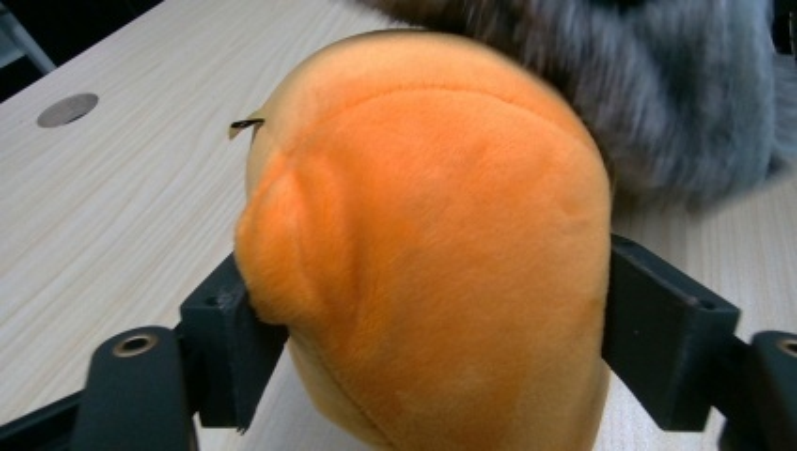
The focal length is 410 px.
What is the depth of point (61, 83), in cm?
38.0
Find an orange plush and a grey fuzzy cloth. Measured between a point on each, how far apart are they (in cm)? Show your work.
Orange plush: pixel (421, 239), depth ≈ 6.6 cm
Grey fuzzy cloth: pixel (668, 72), depth ≈ 9.5 cm
Difference in the image plane ≈ 7.1 cm
Depth difference = 9.5 - 6.6 = 2.9 cm
Distance = sqrt(difference in the image plane^2 + depth difference^2) = sqrt(7.1^2 + 2.9^2) = 7.7 cm
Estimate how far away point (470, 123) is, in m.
0.068
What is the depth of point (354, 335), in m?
0.069
